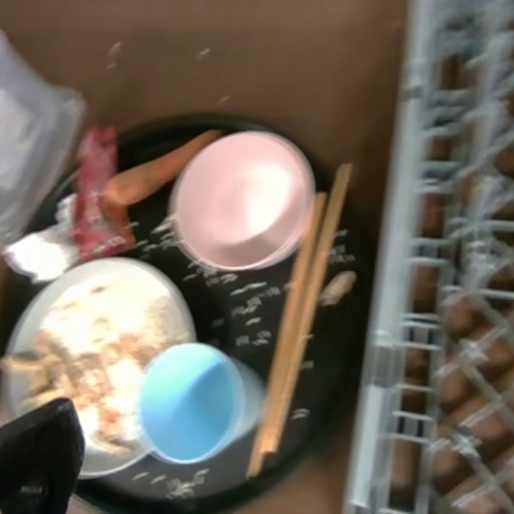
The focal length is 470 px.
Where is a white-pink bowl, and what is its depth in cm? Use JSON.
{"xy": [242, 197], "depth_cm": 43.3}
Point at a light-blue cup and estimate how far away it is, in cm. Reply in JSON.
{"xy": [202, 397], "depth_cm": 35.0}
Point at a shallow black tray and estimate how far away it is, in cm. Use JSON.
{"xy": [156, 486], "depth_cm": 38.1}
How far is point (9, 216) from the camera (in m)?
0.477
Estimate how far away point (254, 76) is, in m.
0.478
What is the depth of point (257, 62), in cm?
48.2
